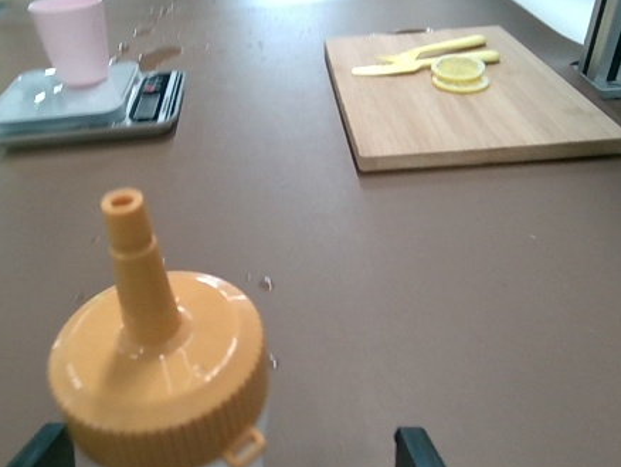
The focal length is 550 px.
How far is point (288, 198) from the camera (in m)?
0.470
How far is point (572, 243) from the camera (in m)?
0.396
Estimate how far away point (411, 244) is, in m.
0.408
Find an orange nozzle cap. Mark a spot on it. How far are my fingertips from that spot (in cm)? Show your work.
Where the fingertips would meet: pixel (239, 437), depth ~ 16.4 cm
Orange nozzle cap: pixel (160, 371), depth ~ 12.4 cm
Forward = object depth - fingertip depth = 12.4 - 16.4 = -4.0 cm
Right of the fingertips ~ -1.5 cm
Down from the fingertips ~ -3.0 cm
Distance = sqrt(forward**2 + right**2 + down**2) = sqrt((-4.0)**2 + (-1.5)**2 + (-3.0)**2) = 5.2 cm
